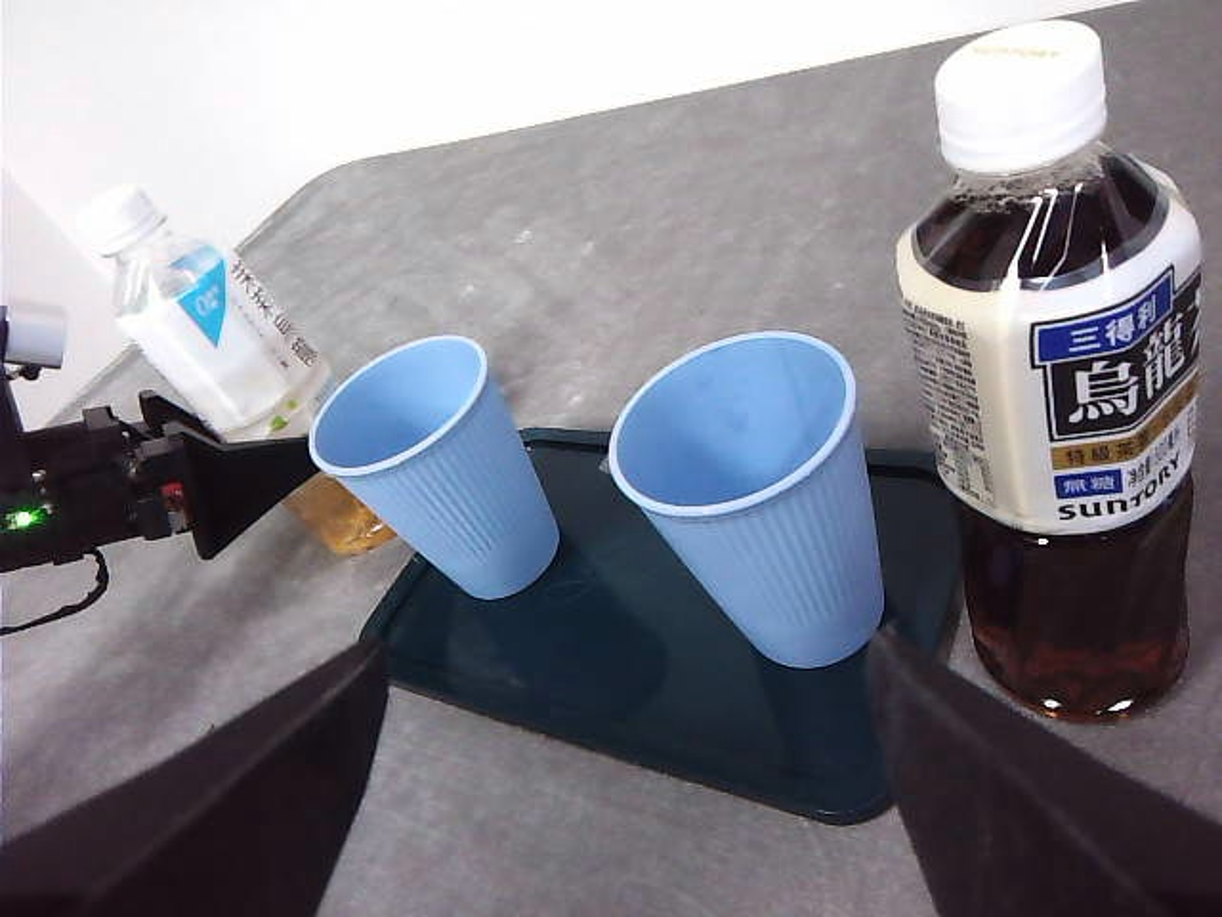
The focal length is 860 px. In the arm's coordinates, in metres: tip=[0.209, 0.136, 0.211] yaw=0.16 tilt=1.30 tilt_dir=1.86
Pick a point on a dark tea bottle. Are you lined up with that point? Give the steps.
Dark tea bottle: pixel (1051, 277)
Going straight down, the gripper lands: below the picture
Error right in the picture: about 0.085 m
Error up in the picture: about 0.081 m
Picture right, in the arm's axes = (cos(yaw), sin(yaw)) = (cos(0.16), sin(0.16)) = (0.987, 0.159)
Picture up, in the arm's axes = (-sin(yaw), cos(yaw)) = (-0.159, 0.987)
Move = error right * picture right + error up * picture up = 0.085 * (0.987, 0.159) + 0.081 * (-0.159, 0.987) = (0.071, 0.093) m
Target = tip + move = (0.209, 0.136) + (0.071, 0.093) = (0.280, 0.229) m
Length of the move = sqrt(0.071^2 + 0.093^2) = 0.117 m
Lined up (within 0.02 m)? 0.117 >= 0.02, so no
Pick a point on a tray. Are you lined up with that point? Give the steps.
Tray: pixel (613, 658)
Going straight down, the gripper lands: below the picture
Error right in the picture: about -0.084 m
Error up in the picture: about 0.150 m
Picture right, in the arm's axes = (cos(yaw), sin(yaw)) = (cos(0.16), sin(0.16)) = (0.987, 0.159)
Picture up, in the arm's axes = (-sin(yaw), cos(yaw)) = (-0.159, 0.987)
Move = error right * picture right + error up * picture up = -0.084 * (0.987, 0.159) + 0.150 * (-0.159, 0.987) = (-0.107, 0.135) m
Target = tip + move = (0.209, 0.136) + (-0.107, 0.135) = (0.102, 0.271) m
Length of the move = sqrt((-0.107)^2 + 0.135^2) = 0.172 m
Lined up (within 0.02 m)? 0.172 >= 0.02, so no
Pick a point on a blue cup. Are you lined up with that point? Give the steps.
Blue cup: pixel (736, 447)
Going straight down, the gripper lands: below the picture
Error right in the picture: about -0.005 m
Error up in the picture: about 0.178 m
Picture right, in the arm's axes = (cos(yaw), sin(yaw)) = (cos(0.16), sin(0.16)) = (0.987, 0.159)
Picture up, in the arm's axes = (-sin(yaw), cos(yaw)) = (-0.159, 0.987)
Move = error right * picture right + error up * picture up = -0.005 * (0.987, 0.159) + 0.178 * (-0.159, 0.987) = (-0.033, 0.175) m
Target = tip + move = (0.209, 0.136) + (-0.033, 0.175) = (0.176, 0.311) m
Length of the move = sqrt((-0.033)^2 + 0.175^2) = 0.178 m
Lined up (within 0.02 m)? 0.178 >= 0.02, so no
